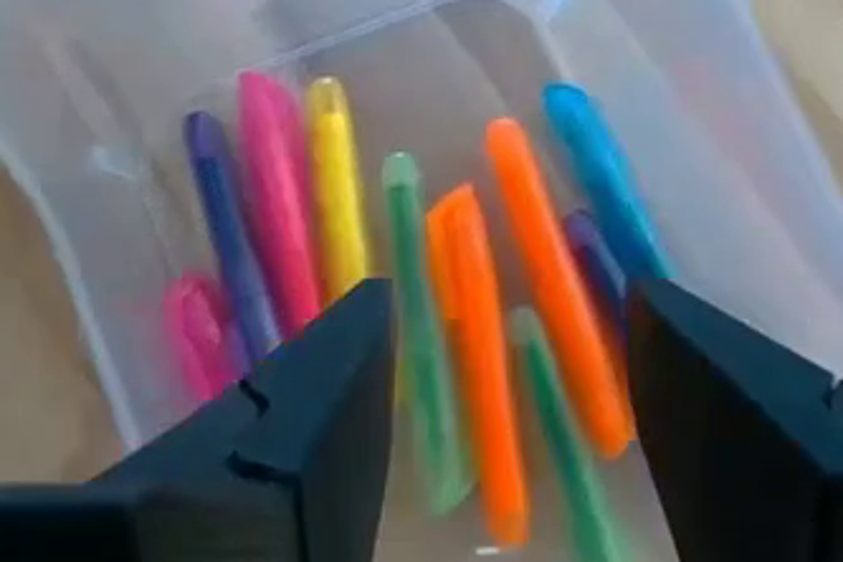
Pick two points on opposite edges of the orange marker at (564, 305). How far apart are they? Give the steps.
Physical size ≈ 9.0 cm
Endpoints: (499, 119), (616, 453)
Size in the image = √((616 − 499)² + (453 − 119)²) = 354 px
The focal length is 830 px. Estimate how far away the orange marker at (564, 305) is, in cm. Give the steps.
Depth = focal length × physical size ÷ size in the image = 830 × 9.0 ÷ 354 = 21.1 cm
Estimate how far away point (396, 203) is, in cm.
21.4
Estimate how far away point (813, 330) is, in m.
0.220
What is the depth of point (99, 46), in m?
0.223
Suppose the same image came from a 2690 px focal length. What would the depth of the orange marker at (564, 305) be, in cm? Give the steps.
Depth = focal length × physical size ÷ size in the image = 2690 × 9.0 ÷ 354 = 68.4 cm
